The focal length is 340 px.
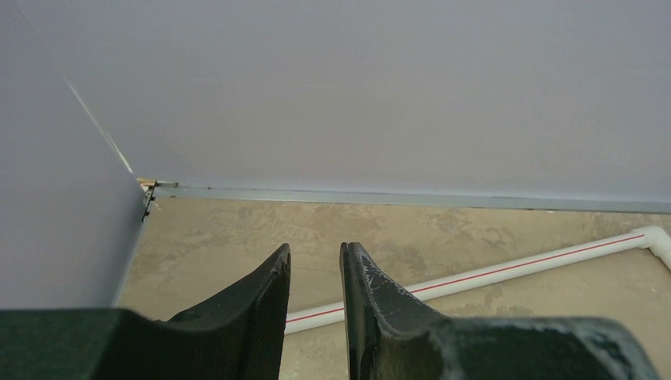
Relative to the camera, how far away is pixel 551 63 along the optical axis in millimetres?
400

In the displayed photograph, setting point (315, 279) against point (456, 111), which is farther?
point (315, 279)

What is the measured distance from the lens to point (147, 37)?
0.370 meters

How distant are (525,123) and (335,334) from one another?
39.6 centimetres

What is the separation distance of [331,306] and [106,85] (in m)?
0.409

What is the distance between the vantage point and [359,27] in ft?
1.185

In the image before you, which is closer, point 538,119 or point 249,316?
point 249,316

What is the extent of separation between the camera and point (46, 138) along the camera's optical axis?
0.385m

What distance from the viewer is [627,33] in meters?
0.371

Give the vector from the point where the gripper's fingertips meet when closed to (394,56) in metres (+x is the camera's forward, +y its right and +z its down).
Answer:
(0.242, 0.070, -0.182)

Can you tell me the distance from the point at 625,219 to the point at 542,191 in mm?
162

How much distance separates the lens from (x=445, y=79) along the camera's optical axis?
16.35 inches

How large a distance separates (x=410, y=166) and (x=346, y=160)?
105 mm

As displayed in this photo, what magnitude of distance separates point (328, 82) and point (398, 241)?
0.906ft

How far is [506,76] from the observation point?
414 mm

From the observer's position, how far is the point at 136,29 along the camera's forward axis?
0.363m

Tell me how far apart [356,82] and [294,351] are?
0.356m

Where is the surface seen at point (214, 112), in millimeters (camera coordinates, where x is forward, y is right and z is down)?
(460, -172, -109)

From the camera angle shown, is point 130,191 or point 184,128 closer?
point 184,128

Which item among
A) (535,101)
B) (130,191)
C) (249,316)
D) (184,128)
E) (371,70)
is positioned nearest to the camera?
(249,316)

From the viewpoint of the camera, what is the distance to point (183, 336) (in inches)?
1.66

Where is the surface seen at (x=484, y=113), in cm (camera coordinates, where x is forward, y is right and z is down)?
(46.0, 19.6, -10.8)

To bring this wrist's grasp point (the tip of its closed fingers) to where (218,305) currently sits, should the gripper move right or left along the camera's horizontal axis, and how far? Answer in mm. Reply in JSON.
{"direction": "left", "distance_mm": 21}

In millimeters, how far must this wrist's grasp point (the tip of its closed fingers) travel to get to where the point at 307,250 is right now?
393

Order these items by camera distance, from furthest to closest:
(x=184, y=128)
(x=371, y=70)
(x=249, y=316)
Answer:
(x=184, y=128), (x=371, y=70), (x=249, y=316)

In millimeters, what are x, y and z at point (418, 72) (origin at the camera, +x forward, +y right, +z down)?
(408, 94, -145)

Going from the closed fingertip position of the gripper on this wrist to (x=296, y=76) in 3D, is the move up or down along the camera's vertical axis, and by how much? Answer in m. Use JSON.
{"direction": "up", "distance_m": 0.166}
